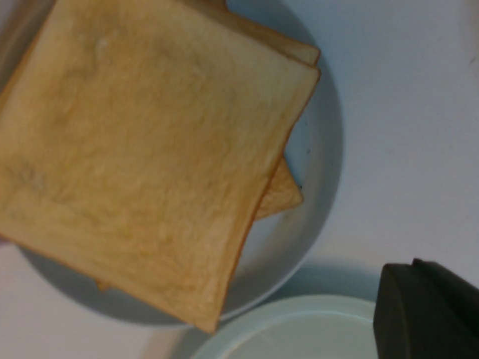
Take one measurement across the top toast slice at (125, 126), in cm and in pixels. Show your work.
Real size ≈ 14.3 cm
Endpoints: (15, 72), (288, 208)
Size in pixels = √((288 − 15)² + (208 − 72)²) = 305 px
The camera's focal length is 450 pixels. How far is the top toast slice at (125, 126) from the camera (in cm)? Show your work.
Distance = focal length × real size / size in pixels = 450 × 14.3 / 305 = 21.1 cm
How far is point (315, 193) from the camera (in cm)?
24.3
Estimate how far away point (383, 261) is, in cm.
25.2
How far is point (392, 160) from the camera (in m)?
0.259
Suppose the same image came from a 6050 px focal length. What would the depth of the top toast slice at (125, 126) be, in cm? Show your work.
Distance = focal length × real size / size in pixels = 6050 × 14.3 / 305 = 283.7 cm
